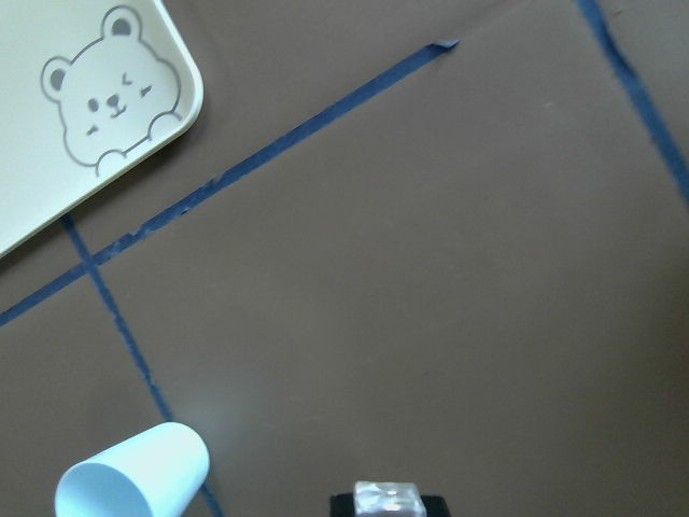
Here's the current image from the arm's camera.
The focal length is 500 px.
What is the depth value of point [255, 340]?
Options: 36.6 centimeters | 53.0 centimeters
36.6 centimeters
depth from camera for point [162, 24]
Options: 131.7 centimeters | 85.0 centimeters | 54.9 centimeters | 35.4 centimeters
35.4 centimeters
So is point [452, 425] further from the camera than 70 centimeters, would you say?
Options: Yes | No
No
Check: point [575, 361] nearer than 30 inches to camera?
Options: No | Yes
Yes
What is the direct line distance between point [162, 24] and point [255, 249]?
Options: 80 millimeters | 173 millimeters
173 millimeters
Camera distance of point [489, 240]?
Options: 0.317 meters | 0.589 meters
0.317 meters
